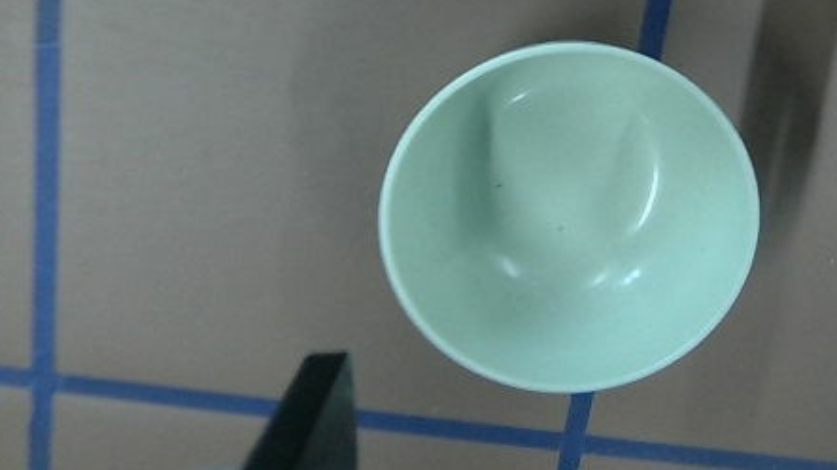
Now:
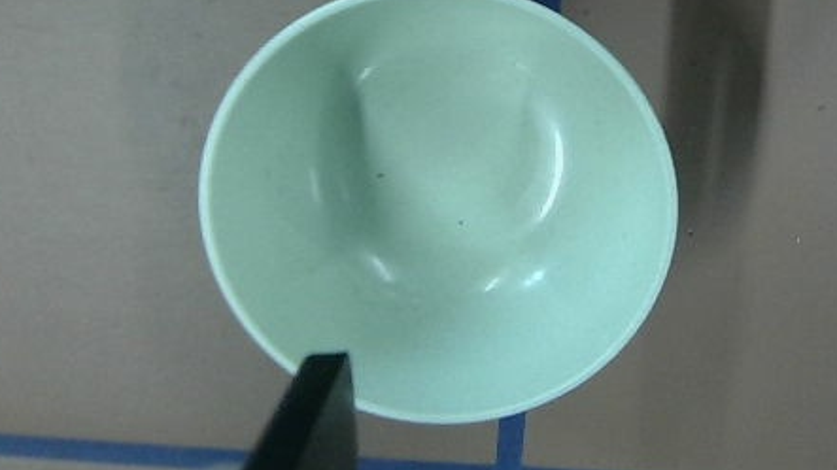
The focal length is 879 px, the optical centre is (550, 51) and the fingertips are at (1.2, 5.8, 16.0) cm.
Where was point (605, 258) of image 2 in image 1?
[687, 267]
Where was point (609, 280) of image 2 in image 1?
[690, 286]
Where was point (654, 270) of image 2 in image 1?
[731, 282]
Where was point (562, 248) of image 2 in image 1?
[647, 256]
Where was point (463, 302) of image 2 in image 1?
[561, 295]
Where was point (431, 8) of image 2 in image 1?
[568, 60]
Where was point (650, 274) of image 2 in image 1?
[727, 285]
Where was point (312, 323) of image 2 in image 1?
[446, 304]
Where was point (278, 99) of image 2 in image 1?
[438, 127]
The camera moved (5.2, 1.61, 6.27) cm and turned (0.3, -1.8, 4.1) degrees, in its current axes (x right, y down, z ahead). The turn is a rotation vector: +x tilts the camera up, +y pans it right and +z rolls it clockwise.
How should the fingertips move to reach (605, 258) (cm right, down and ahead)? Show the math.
Same point in image 1: (687, 267)
Lens distortion: small
Without the rotation = (687, 267) rotated by (-0.3, 1.8, -4.1) degrees = (731, 262)
Shift in x = 731 - 605 = 126 px
Pixels from centre = 731 - 550 = 181 px
Depth = (focal length × move right - pixels from centre × move ahead) / shift = (879 × 5.2 - 181 × 6.27) / 126 = (4570.8 - 1134.87) / 126 = 3435.93 / 126 = 27.3 cm
Right of the camera = (x - centre x) × depth / focal length = (605 - 550) × 27.3 / 879 = 1.7 cm
Down from the camera = (y - centre y) × depth / focal length = (258 - 51) × 27.3 / 879 = 6.4 cm
Offset = (right, down, depth) - fingertips = (1.7, 6.4, 27.3) - (1.2, 5.8, 16.0) = (0.5, 0.6, 11.3) cm
Between the fingers? no
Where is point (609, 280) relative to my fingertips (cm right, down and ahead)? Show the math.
Same point in image 1: (690, 286)
Lens distortion: small
Without the rotation = (690, 286) rotated by (-0.3, 1.8, -4.1) degrees = (735, 281)
Shift in x = 735 - 609 = 126 px
Pixels from centre = 735 - 550 = 185 px
Depth = (focal length × move right - pixels from centre × move ahead) / shift = (879 × 5.2 - 185 × 6.27) / 126 = (4570.8 - 1159.95) / 126 = 3410.85 / 126 = 27.1 cm
Right of the camera = (x - centre x) × depth / focal length = (609 - 550) × 27.1 / 879 = 1.8 cm
Down from the camera = (y - centre y) × depth / focal length = (280 - 51) × 27.1 / 879 = 7.1 cm
Offset = (right, down, depth) - fingertips = (1.8, 7.1, 27.1) - (1.2, 5.8, 16.0) = (0.6, 1.3, 11.1) cm
Between the fingers? no
